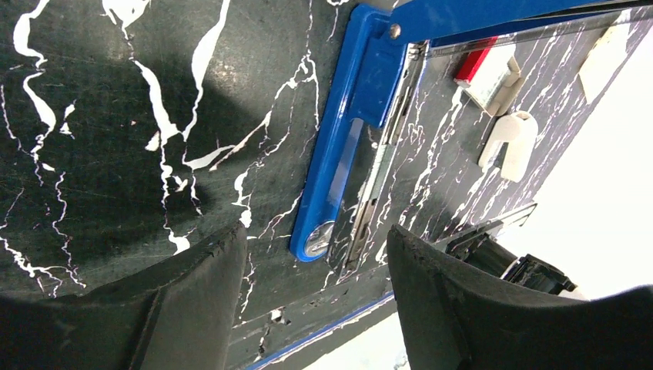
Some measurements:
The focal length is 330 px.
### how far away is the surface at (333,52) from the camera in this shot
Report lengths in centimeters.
15.1

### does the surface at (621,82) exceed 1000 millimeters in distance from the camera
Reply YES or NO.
NO

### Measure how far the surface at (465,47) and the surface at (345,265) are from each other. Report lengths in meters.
0.161

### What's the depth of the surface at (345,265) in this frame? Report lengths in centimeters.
20.0

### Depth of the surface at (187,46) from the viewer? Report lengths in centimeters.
11.1

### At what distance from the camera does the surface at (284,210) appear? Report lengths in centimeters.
19.0

